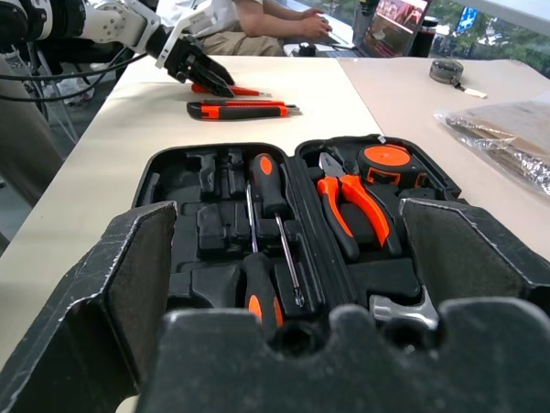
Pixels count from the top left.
Taking point (328,310) as the closer one, how much farther is point (485,181) in centimeters? No need to be exact. Answer: 18cm
At what distance from the camera does point (296,171) appear in centimeters? No need to be exact. Answer: 36cm
How much distance lies between point (328,310) and point (306,156), point to point in centimeters? No need to be exact. Answer: 19cm
